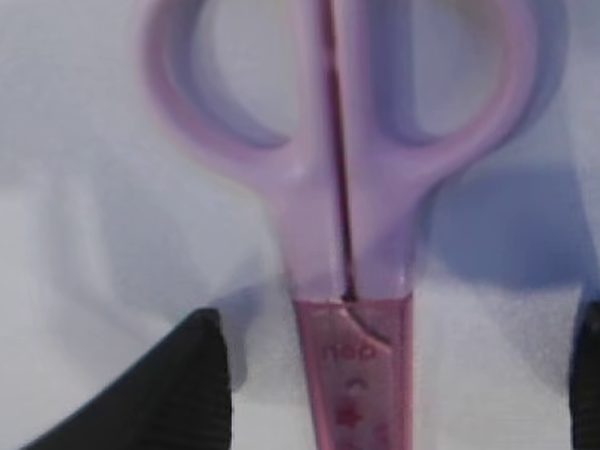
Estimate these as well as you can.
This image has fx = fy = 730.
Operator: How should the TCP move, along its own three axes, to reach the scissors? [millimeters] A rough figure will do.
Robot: 8 mm left, 28 mm up, 4 mm back.
